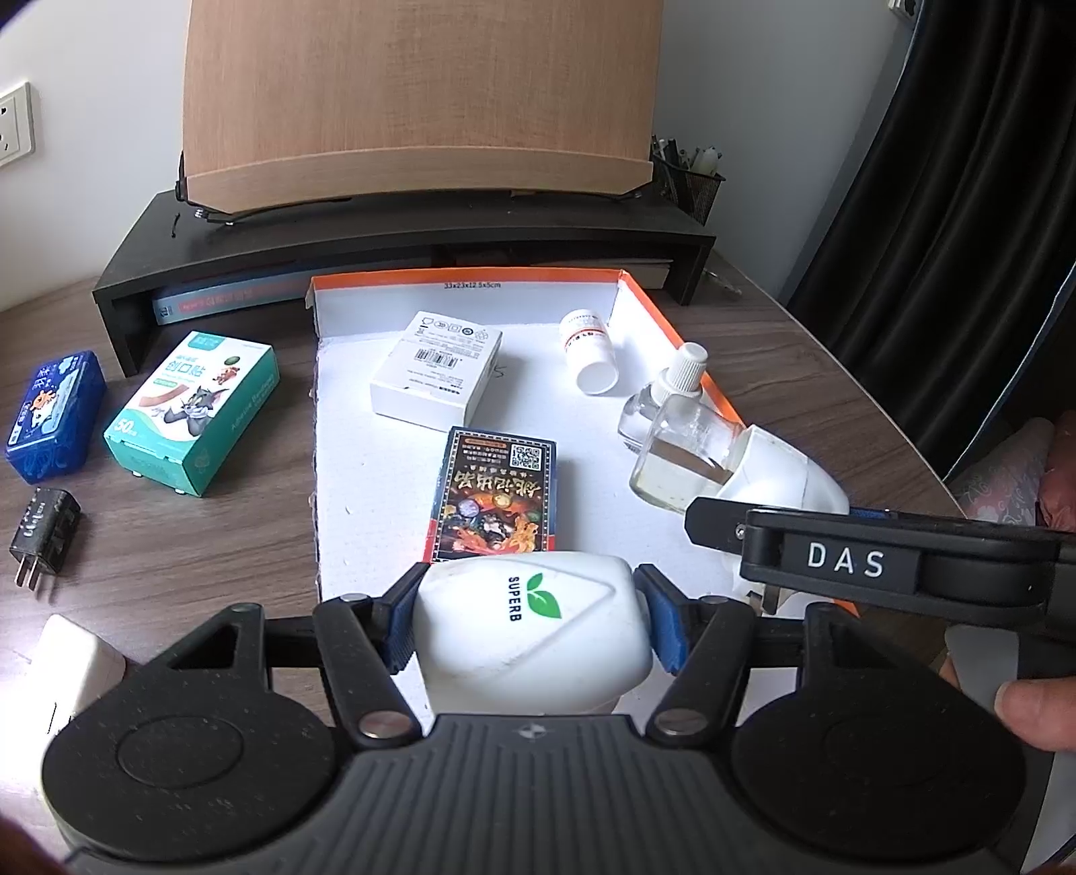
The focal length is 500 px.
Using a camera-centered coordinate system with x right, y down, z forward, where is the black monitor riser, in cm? [-8.6, -14.8, 30.0]
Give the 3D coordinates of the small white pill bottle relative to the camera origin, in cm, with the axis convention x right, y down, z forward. [3.5, -6.9, 31.2]
